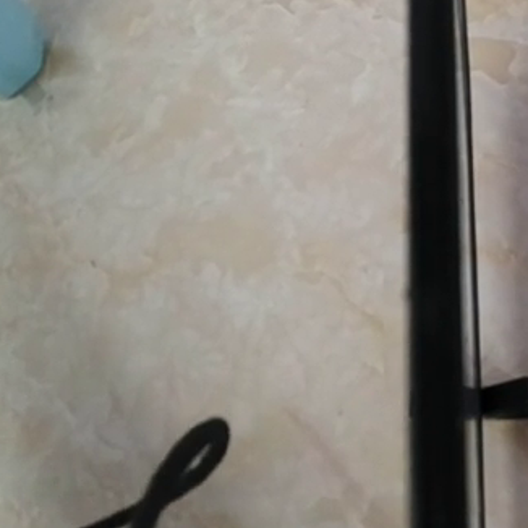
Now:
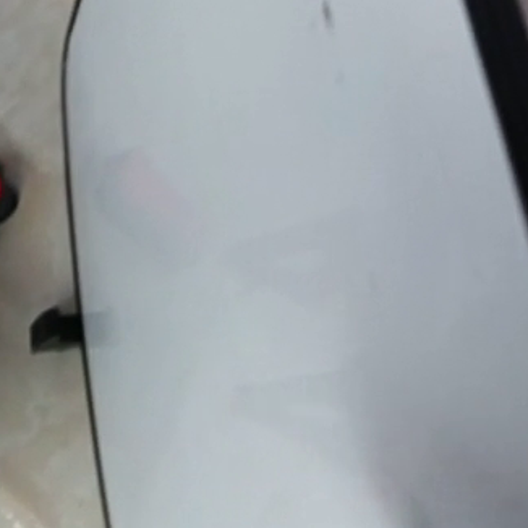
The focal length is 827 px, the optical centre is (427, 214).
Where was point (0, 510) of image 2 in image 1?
out of view
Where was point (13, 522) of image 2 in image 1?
out of view
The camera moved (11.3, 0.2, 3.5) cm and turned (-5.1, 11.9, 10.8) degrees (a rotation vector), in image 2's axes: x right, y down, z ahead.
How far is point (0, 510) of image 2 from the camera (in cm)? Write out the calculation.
Same point in image 1: out of view, so can't triangulate
Depth by eye: about 34.2 cm
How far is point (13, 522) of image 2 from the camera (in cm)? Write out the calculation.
Same point in image 1: out of view, so can't triangulate
Depth by eye: about 34.0 cm
